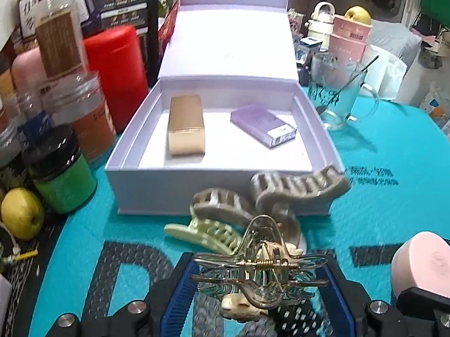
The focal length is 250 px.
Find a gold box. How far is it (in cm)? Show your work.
Position in the image: (185, 130)
Opposite edges: (167, 126), (204, 124)
Size in the image = √((204 − 167)² + (126 − 124)²) = 37 px
True size ≈ 4.4 cm
Depth = focal length × true size / size in the image = 250 × 4.4 / 37 = 29.7 cm
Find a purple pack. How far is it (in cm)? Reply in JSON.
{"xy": [261, 124], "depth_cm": 33.6}
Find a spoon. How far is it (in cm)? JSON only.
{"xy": [338, 95], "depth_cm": 33.3}
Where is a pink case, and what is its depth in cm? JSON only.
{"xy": [426, 269], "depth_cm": 10.5}
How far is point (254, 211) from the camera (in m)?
0.206
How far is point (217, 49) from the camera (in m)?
0.370
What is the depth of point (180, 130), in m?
0.276
